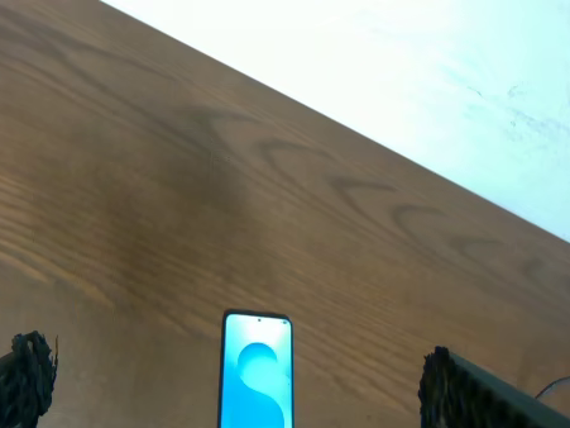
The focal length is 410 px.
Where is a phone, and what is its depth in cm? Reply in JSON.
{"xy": [254, 407], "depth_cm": 39.0}
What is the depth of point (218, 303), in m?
0.425
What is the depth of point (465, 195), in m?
0.627
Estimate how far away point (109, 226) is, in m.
0.414
